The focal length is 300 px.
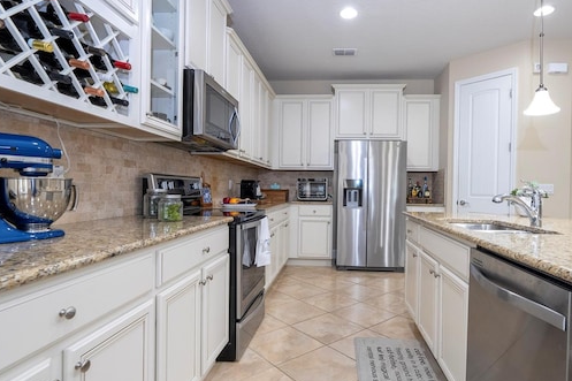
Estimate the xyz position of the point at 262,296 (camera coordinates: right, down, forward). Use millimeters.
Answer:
(-170, 850, 2474)

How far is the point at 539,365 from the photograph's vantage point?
2.60 feet

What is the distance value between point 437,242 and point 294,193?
3.21 meters

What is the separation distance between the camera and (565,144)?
9.95ft

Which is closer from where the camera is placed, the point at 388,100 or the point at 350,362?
the point at 350,362

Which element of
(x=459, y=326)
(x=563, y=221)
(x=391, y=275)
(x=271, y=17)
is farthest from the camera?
(x=391, y=275)

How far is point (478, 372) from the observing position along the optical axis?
111 centimetres

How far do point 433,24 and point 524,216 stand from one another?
205cm

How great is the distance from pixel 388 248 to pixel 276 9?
9.80ft

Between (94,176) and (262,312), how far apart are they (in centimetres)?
152

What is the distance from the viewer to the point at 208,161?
3.05 metres

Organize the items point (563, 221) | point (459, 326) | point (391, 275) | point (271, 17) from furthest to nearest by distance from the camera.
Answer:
point (391, 275) > point (271, 17) > point (563, 221) > point (459, 326)

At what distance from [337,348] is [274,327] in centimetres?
54

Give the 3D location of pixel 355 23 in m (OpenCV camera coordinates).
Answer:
(0.71, -1.67, 2.99)

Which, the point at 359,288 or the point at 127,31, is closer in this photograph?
the point at 127,31

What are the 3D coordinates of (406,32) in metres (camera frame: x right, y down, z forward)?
(1.29, -1.67, 3.11)

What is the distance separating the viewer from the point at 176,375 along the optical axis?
1.33m

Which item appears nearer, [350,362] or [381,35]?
[350,362]

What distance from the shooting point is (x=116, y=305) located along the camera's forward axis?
0.97 metres

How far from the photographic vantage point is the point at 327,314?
8.36 ft

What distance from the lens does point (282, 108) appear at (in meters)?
4.51

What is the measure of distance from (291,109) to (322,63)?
0.79 m

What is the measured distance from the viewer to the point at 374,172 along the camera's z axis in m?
3.88
